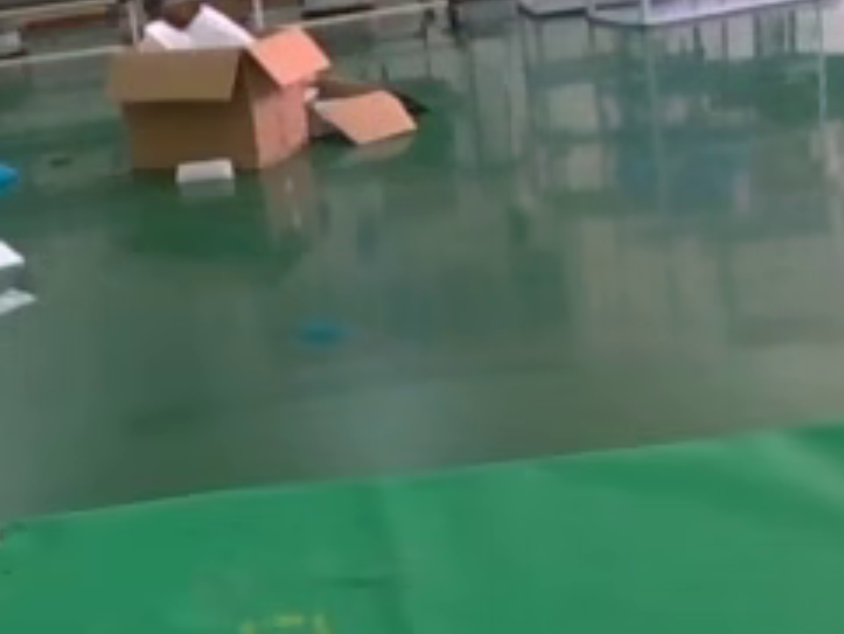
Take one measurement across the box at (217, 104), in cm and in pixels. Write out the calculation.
Physical size ≈ 58.8 cm
Edge pixels: (123, 116), (304, 94)
Size in the image = √((304 − 123)² + (116 − 94)²) = 182 px
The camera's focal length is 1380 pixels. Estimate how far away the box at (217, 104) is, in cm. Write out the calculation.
Depth = focal length × physical size ÷ size in the image = 1380 × 58.8 ÷ 182 = 445.8 cm
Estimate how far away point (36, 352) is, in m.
3.37
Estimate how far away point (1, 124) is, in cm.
571.9
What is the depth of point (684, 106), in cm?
496.0
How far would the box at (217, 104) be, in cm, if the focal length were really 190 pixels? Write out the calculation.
Depth = focal length × physical size ÷ size in the image = 190 × 58.8 ÷ 182 = 61.4 cm
